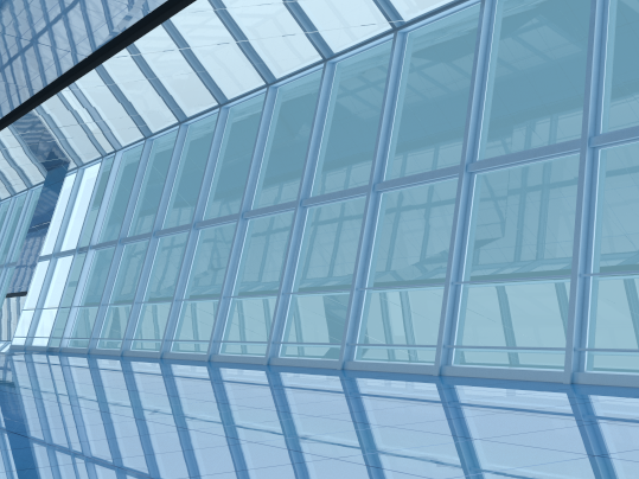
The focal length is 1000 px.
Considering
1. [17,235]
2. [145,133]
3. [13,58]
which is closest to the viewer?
[13,58]

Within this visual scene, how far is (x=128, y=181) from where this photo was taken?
4249 centimetres

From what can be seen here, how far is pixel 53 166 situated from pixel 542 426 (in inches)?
784

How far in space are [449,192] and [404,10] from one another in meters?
33.6

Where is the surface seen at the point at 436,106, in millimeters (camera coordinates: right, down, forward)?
(5443, -6040, 46862)

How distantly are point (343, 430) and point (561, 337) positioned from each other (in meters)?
43.0

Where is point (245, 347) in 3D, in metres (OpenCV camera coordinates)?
(-2.62, 3.60, 37.90)

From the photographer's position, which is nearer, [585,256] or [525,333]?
[585,256]

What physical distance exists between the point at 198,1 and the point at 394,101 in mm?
5349

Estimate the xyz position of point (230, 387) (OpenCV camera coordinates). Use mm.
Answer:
(-951, 1477, 11483)

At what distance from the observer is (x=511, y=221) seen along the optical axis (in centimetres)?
4795

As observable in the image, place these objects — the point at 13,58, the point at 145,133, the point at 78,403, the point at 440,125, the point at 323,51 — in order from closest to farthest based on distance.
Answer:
the point at 78,403 < the point at 13,58 < the point at 323,51 < the point at 145,133 < the point at 440,125

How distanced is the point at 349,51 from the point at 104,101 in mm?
3816

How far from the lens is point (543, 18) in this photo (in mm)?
51616

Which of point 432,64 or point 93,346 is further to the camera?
point 432,64

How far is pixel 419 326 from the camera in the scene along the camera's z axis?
43415mm

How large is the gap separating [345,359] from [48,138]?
309 inches

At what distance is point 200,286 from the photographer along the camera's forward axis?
125 ft

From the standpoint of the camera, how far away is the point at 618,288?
5106cm

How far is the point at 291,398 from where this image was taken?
9787 millimetres

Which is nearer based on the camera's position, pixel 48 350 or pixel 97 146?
pixel 97 146

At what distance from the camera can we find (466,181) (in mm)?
12234

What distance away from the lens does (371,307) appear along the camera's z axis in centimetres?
4175
